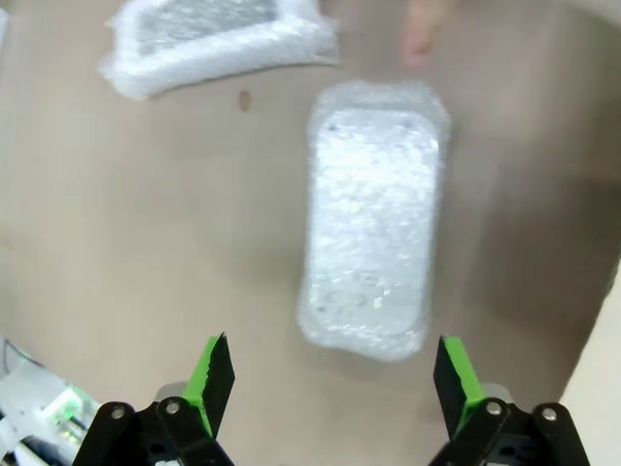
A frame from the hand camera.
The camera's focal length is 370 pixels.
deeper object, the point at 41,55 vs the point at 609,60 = point at 41,55
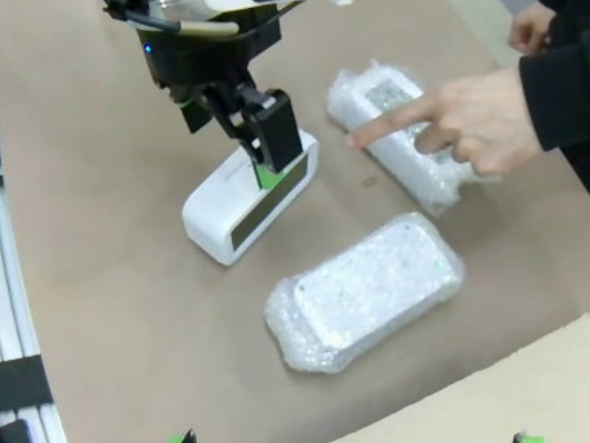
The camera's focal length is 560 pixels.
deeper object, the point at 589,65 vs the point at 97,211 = point at 97,211
